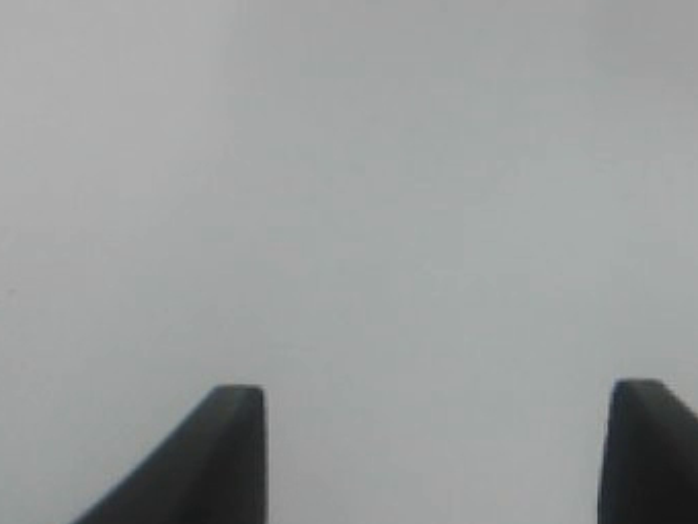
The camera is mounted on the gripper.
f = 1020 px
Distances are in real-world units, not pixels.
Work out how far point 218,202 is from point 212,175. Roughly 1.3cm
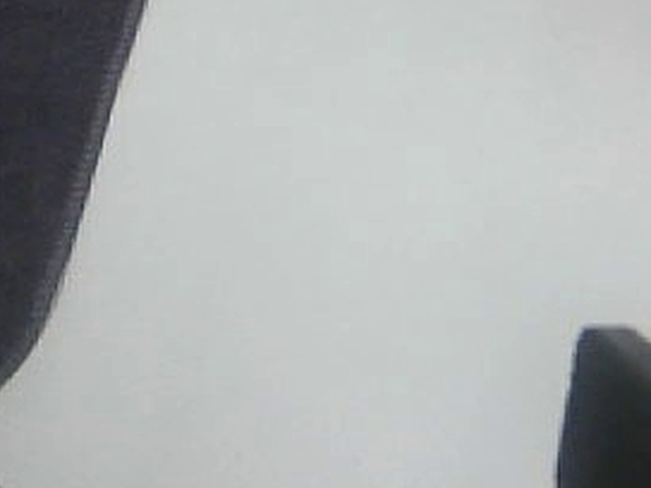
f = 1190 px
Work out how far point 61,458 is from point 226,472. Roughly 4.5cm
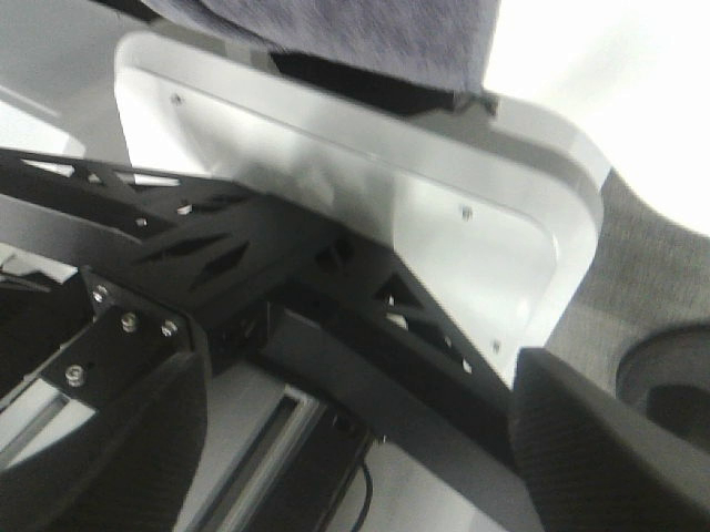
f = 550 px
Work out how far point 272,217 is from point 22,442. Roughly 24.2cm
